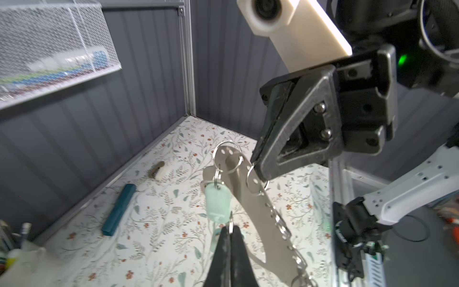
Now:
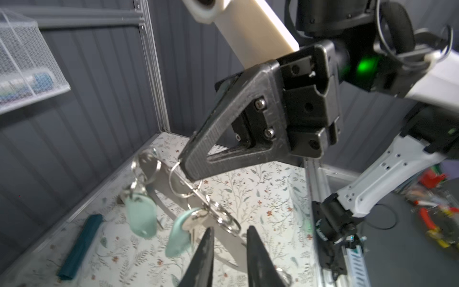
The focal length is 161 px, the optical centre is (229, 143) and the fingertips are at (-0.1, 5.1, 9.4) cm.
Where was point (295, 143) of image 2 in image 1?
[348, 141]
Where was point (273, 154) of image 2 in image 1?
[329, 153]
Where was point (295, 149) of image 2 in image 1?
[349, 146]
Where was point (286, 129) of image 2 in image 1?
[341, 128]
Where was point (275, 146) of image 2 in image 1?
[332, 145]
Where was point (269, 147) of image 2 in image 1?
[325, 146]
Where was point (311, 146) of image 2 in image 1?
[368, 143]
